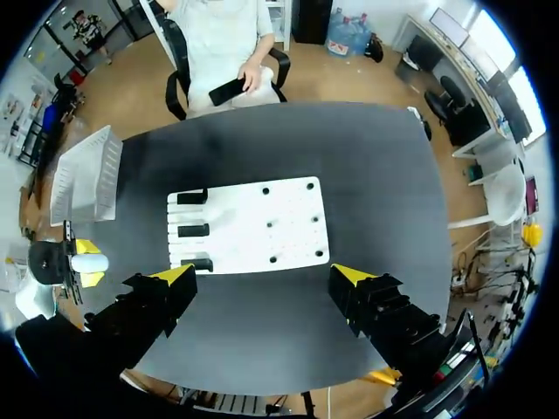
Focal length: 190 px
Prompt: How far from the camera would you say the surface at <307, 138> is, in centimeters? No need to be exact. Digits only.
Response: 36

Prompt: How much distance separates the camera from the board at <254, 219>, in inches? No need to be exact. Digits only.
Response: 13

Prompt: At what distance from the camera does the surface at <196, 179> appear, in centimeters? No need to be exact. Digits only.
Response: 35

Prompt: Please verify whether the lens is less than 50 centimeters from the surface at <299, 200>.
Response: Yes

